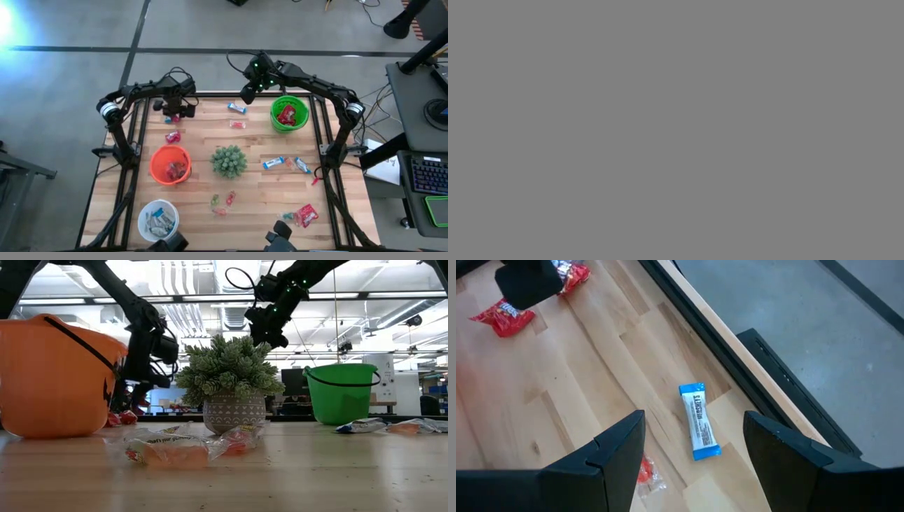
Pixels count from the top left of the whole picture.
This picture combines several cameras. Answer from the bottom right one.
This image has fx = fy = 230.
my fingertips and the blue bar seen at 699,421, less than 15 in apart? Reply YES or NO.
YES
